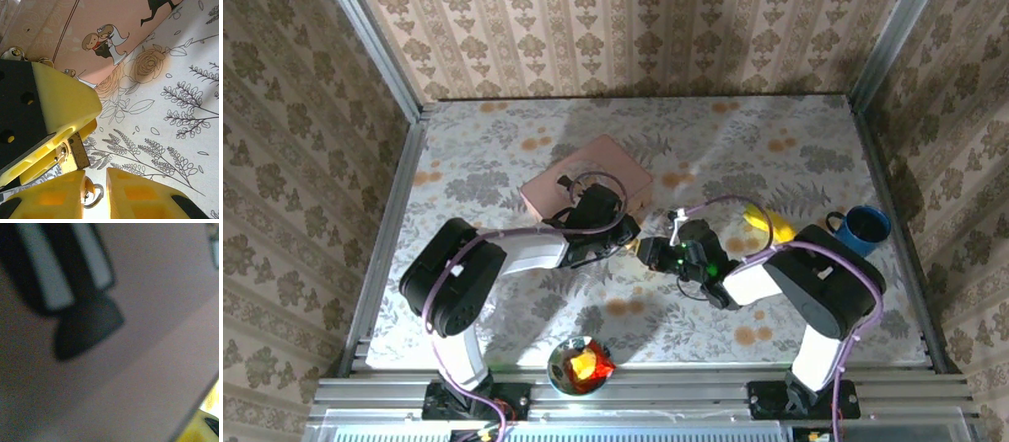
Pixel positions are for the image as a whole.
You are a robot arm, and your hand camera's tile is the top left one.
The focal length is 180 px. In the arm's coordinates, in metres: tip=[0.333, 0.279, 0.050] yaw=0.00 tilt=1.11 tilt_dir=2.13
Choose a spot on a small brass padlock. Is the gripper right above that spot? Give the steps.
Small brass padlock: at (68, 155)
Where the gripper would land: (95, 177)
Gap right in the picture ~ -0.008 m
Gap up in the picture ~ 0.011 m
Picture right, in the arm's axes = (cos(yaw), sin(yaw)) = (cos(0.00), sin(0.00)) = (1.000, 0.000)
Picture up, in the arm's axes = (-sin(yaw), cos(yaw)) = (0.000, 1.000)
Move = gap right * picture right + gap up * picture up = -0.008 * (1.000, 0.000) + 0.011 * (0.000, 1.000) = (-0.008, 0.011) m
Target = tip + move = (0.333, 0.279) + (-0.008, 0.011) = (0.325, 0.290) m
Distance to move = sqrt((-0.008)**2 + 0.011**2) = 0.014 m
Lined up (within 0.02 m)? 0.014 < 0.02, so yes
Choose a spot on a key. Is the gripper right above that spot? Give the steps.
Key: at (89, 188)
Where the gripper would land: (95, 177)
Gap right in the picture ~ -0.007 m
Gap up in the picture ~ -0.006 m
Picture right, in the arm's axes = (cos(yaw), sin(yaw)) = (cos(0.00), sin(0.00)) = (1.000, 0.000)
Picture up, in the arm's axes = (-sin(yaw), cos(yaw)) = (0.000, 1.000)
Move = gap right * picture right + gap up * picture up = -0.007 * (1.000, 0.000) + (-0.006) * (0.000, 1.000) = (-0.007, -0.006) m
Target = tip + move = (0.333, 0.279) + (-0.007, -0.006) = (0.326, 0.273) m
Distance to move = sqrt((-0.007)**2 + (-0.006)**2) = 0.009 m
Lined up (within 0.02 m)? 0.009 < 0.02, so yes
